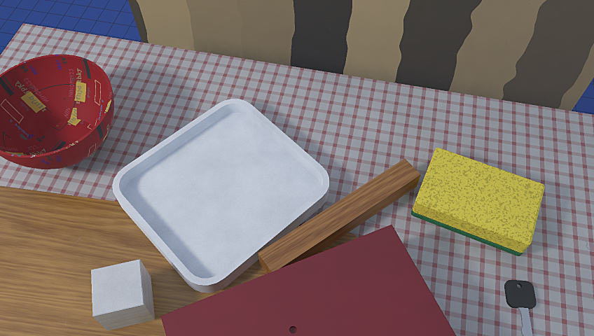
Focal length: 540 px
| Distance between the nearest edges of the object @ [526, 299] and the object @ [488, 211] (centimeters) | 2 |
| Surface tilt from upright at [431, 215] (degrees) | 2 |
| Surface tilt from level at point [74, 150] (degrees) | 82 |
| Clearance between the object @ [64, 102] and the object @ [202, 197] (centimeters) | 3 |
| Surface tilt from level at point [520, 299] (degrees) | 0 |
